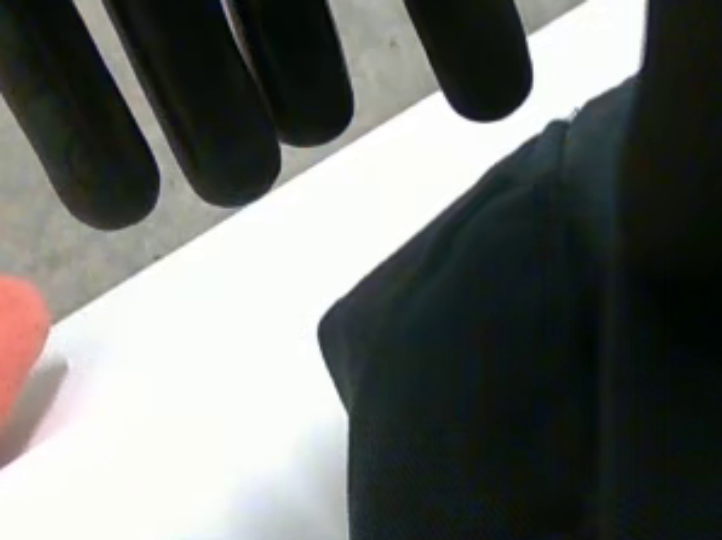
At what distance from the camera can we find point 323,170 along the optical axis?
0.53m

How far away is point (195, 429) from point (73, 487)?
0.138 feet

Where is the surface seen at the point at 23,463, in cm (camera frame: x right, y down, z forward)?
(-11.8, 6.8, 33.7)

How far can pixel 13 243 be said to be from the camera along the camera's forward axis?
50.4 centimetres

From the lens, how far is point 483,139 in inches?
16.75

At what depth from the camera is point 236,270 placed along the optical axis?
1.433 feet

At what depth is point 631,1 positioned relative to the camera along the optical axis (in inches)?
21.02

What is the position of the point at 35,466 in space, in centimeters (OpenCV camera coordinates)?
(-11.1, 6.7, 32.9)

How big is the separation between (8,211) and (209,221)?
10.6 cm

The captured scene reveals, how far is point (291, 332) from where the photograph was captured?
12.88 inches

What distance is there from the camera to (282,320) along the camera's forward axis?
342mm

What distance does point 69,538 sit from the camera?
26.8cm

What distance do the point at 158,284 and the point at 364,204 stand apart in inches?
4.81

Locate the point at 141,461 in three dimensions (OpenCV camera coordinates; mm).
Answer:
(-67, 58, 293)

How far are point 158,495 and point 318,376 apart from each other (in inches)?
2.20

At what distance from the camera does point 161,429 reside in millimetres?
308
